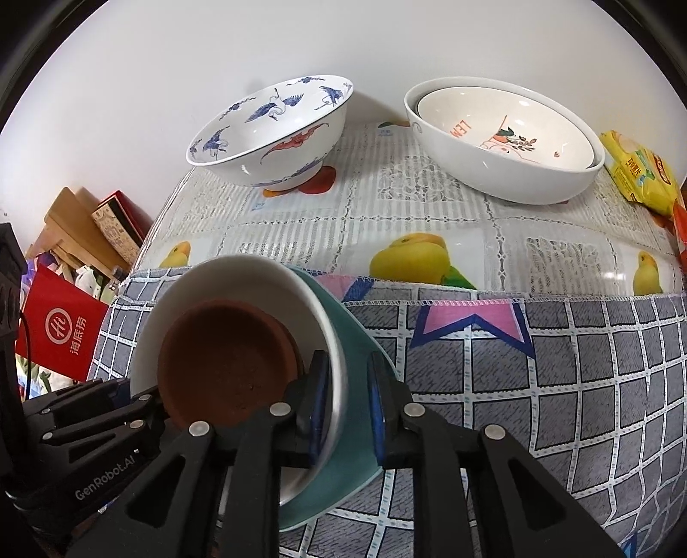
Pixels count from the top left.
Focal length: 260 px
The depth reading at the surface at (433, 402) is 13.9 centimeters.
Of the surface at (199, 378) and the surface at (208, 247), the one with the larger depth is the surface at (208, 247).
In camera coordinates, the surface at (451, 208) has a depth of 20.3 centimeters.
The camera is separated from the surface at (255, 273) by 12.5 centimeters.
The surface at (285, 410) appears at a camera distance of 7.5 centimeters.
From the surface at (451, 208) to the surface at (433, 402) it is 15.4 centimeters.
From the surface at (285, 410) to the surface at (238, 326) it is 6.0 centimeters.
